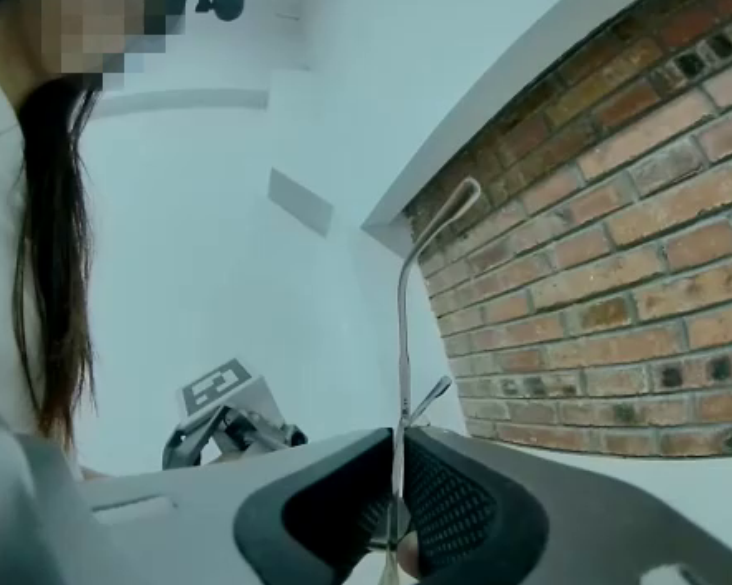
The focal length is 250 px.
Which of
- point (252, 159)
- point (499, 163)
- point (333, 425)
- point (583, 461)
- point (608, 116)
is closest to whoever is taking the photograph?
point (608, 116)

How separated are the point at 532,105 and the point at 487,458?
56.7cm

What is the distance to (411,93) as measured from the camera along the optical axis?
1.397 feet

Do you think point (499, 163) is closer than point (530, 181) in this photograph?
No

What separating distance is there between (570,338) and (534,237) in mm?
200

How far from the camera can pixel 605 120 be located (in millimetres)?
243

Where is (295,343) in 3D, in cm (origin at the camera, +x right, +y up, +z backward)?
(-17.6, -12.5, -61.0)

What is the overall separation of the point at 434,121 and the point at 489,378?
56.5 cm

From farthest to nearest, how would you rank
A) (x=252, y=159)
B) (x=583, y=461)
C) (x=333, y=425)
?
(x=252, y=159) → (x=333, y=425) → (x=583, y=461)

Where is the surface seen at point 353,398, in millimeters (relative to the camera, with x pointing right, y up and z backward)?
(-36, -264, -596)

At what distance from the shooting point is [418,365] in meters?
0.65

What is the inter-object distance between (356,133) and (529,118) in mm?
435

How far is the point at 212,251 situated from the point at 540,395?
853 mm

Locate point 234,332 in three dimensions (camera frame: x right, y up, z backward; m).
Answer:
(-0.324, -0.093, -0.585)

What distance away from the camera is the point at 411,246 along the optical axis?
0.75 meters

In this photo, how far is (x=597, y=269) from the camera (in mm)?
299

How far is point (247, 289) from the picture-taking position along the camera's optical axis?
62.2 centimetres

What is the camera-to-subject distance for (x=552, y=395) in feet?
1.25

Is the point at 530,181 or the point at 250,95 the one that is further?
the point at 250,95

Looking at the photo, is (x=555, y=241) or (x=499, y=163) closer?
(x=555, y=241)

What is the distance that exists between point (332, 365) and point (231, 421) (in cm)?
47.5

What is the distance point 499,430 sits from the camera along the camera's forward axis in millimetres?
507

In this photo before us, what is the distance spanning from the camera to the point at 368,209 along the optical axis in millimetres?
641
